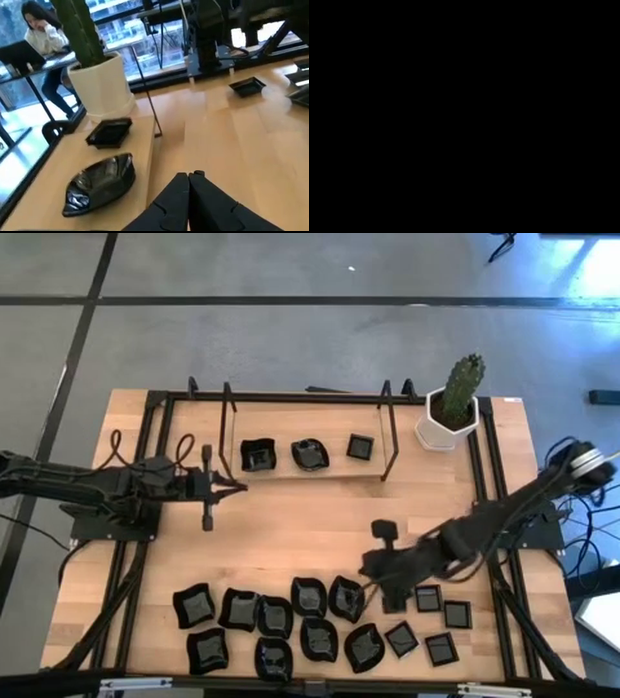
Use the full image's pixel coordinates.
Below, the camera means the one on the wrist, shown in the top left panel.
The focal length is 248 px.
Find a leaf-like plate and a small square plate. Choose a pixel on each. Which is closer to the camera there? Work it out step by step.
Leaf-like plate: at (100, 183), depth ≈ 30.4 cm
Small square plate: at (111, 132), depth ≈ 41.4 cm
Depths: 30.4 < 41.4
Answer: leaf-like plate
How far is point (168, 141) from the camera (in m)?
0.473
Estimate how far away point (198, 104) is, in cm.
56.8
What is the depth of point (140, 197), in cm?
31.2
